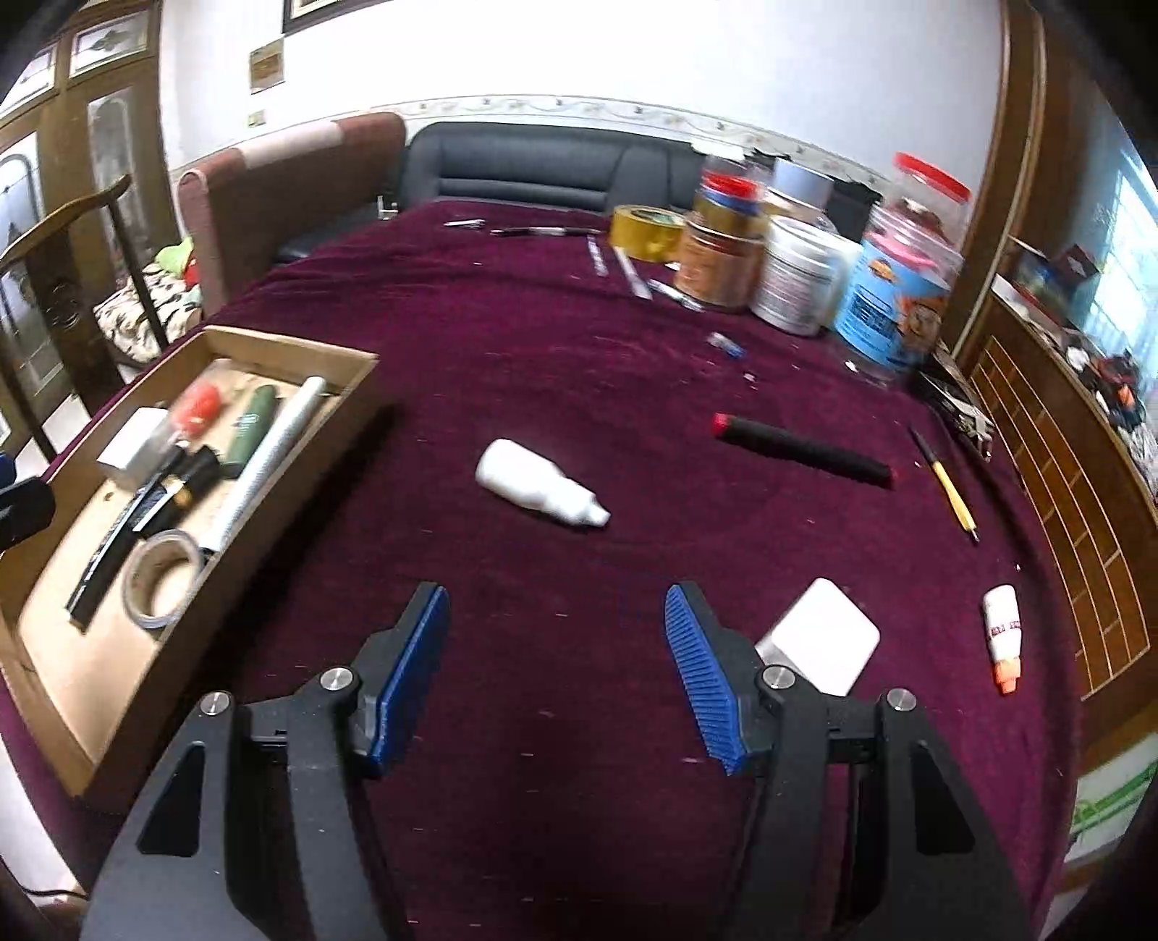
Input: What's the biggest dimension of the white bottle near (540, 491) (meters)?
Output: 0.072 m
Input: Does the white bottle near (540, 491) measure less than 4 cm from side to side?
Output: Yes
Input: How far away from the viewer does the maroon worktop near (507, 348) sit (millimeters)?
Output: 334 mm
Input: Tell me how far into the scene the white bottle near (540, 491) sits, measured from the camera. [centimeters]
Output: 22.0 cm
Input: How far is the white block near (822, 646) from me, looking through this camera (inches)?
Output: 6.3 in
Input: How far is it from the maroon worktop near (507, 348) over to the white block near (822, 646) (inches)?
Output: 11.4 in
